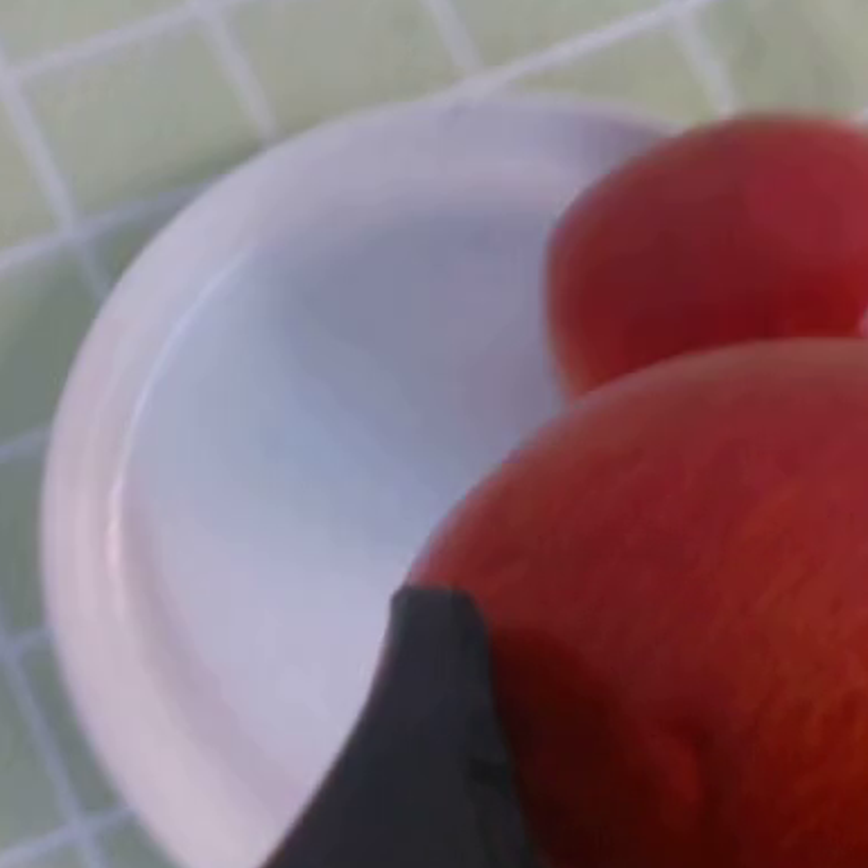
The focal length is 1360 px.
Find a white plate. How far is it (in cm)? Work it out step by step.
Position in the image: (319, 356)
Endpoints: (89, 736), (494, 101)
Span in pixels = √((494 - 89)² + (736 - 101)²) = 753 px
Real span ≈ 15.2 cm
Depth = focal length × real span / span in pixels = 1360 × 15.2 / 753 = 27.5 cm
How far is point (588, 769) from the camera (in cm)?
9.7
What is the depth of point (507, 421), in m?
0.29
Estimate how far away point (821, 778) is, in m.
0.09
